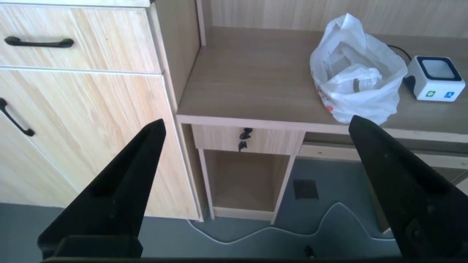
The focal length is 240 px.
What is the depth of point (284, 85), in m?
0.604
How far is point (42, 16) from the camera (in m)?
0.393
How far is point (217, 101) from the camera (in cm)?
56.5
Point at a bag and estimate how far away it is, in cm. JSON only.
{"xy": [359, 69], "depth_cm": 46.5}
